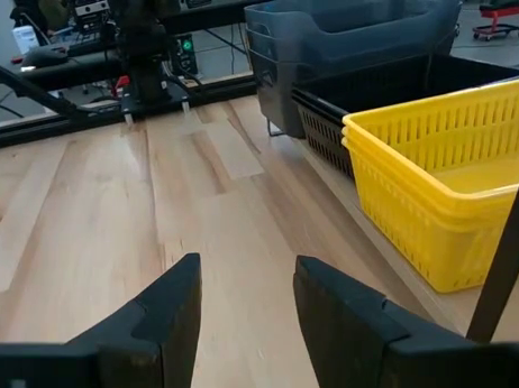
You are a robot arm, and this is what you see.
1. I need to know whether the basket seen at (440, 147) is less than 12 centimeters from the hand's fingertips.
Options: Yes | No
No
